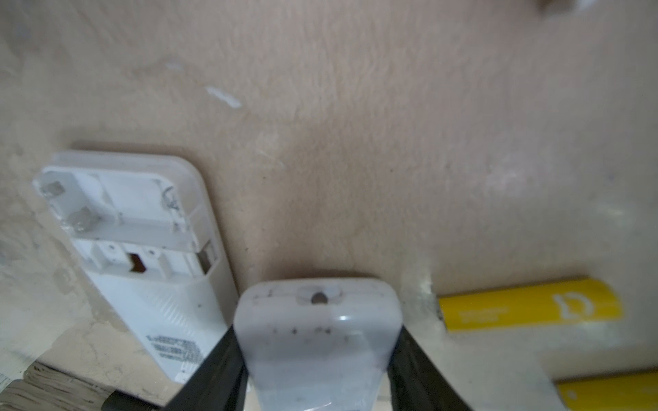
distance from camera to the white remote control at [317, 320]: 67 millimeters
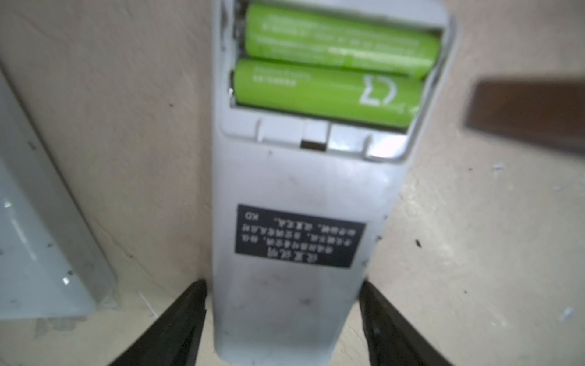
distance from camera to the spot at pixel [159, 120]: 68 millimeters
